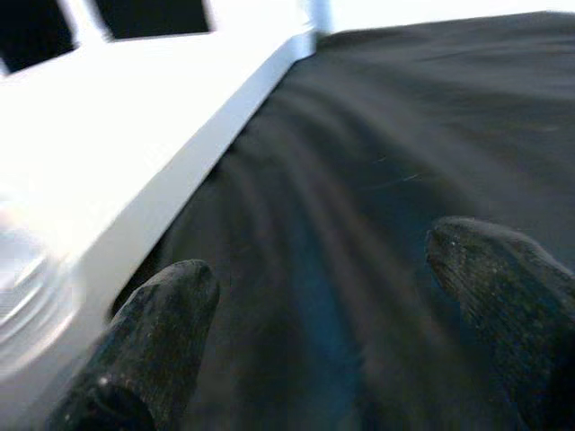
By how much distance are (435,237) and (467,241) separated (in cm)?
1.5

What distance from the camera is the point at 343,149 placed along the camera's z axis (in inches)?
9.49

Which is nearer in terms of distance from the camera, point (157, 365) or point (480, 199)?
point (157, 365)

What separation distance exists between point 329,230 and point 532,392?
0.121 meters

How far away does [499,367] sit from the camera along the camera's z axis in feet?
0.244

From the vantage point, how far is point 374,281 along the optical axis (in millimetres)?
150

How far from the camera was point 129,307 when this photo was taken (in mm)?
72

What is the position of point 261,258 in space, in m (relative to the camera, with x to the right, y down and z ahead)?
(-0.013, 0.023, 0.176)

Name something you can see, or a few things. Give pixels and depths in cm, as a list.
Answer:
- table (180, 153): 21.4 cm

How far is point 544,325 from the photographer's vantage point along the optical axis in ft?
0.203

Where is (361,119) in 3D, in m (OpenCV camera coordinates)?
(0.054, -0.067, 0.267)

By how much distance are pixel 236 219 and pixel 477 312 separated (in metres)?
0.146

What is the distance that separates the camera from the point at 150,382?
0.063 m

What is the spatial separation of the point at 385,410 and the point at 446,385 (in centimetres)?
2.0

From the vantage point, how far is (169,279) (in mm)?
82

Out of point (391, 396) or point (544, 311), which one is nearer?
point (544, 311)

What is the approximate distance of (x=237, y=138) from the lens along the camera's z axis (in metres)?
0.294

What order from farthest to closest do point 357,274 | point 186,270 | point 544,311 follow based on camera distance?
point 357,274 > point 186,270 > point 544,311
